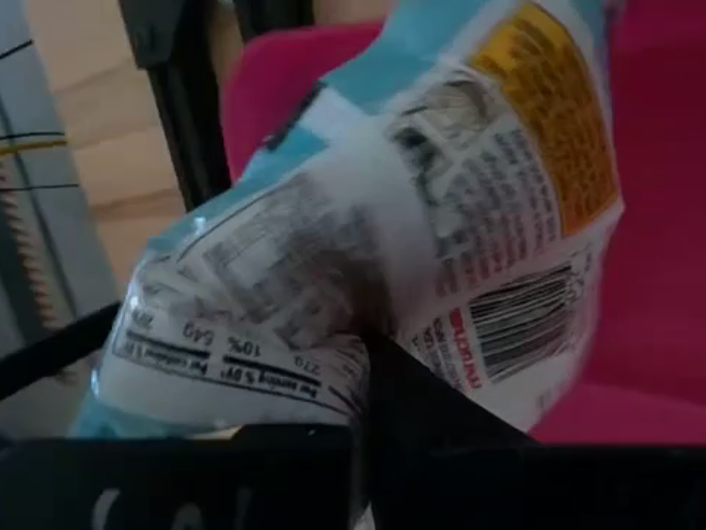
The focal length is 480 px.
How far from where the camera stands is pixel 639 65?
0.429 feet

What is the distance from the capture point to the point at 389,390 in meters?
0.075

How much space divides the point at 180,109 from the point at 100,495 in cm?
18.3

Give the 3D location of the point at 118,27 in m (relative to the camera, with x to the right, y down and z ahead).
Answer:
(-0.108, -0.110, 0.211)

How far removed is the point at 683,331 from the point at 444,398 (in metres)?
0.114

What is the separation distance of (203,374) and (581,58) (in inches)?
4.01

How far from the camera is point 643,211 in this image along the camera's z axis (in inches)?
5.60

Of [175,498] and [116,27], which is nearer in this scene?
[175,498]

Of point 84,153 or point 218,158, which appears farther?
point 84,153

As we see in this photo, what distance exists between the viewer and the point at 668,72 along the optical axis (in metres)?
0.129

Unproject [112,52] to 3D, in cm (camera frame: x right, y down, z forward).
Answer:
(-11.5, -10.2, 21.9)

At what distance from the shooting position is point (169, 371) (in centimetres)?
7.6

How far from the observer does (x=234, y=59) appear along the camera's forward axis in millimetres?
186

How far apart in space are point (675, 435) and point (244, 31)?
19.9 cm

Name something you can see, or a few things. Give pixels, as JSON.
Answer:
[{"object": "silver-blue Maruchan noodle packet", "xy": [356, 251]}]

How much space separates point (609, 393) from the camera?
16.6 centimetres

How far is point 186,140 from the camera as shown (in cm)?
19.3

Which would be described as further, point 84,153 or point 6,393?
point 6,393
